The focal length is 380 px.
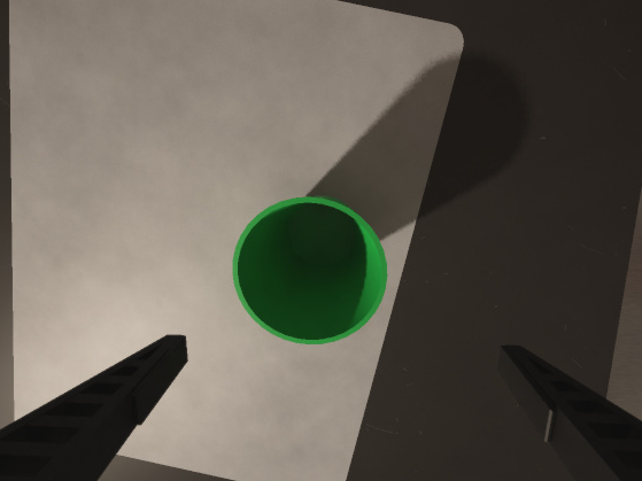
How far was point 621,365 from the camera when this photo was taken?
38.33 inches

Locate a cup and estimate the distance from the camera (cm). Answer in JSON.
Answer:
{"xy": [309, 270], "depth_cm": 29.8}

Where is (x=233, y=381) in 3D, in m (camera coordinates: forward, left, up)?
(0.348, 0.079, -0.129)

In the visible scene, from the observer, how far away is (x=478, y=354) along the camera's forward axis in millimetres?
323

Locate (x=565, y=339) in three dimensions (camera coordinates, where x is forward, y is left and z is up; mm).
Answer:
(314, -204, -82)

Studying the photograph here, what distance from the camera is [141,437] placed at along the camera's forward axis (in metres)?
0.371

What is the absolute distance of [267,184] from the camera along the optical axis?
0.301 meters

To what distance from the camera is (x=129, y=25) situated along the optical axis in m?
0.280

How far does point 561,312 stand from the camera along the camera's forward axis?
309mm

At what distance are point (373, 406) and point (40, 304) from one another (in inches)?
12.31

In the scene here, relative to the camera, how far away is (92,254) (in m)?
0.327

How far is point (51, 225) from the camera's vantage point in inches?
12.73

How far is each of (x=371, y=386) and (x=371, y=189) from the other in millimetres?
175

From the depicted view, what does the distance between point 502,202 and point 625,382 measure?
103.9 cm

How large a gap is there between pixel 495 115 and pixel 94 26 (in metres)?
0.301
